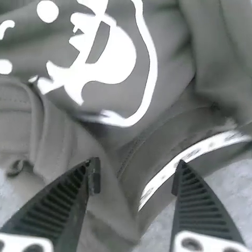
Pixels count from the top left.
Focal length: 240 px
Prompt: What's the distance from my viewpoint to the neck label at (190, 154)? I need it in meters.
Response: It's 0.181 meters away.

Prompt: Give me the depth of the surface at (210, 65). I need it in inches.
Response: Looks like 6.5 inches.

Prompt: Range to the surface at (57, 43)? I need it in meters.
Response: Depth: 0.148 meters.

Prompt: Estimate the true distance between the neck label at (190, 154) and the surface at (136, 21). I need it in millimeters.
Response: Roughly 102 millimeters.

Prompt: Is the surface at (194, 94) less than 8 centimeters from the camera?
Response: no

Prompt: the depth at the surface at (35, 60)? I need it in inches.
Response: Close to 5.8 inches.

